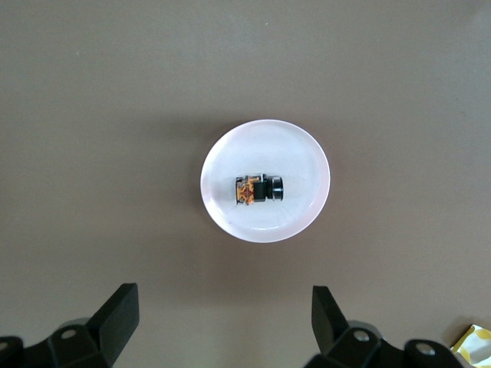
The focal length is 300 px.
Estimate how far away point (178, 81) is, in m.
0.388
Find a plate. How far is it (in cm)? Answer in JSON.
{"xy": [270, 147], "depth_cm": 42.1}
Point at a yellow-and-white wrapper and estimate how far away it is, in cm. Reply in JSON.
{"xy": [472, 345], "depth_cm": 56.4}
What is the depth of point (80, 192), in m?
0.430
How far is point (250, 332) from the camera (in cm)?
53.4
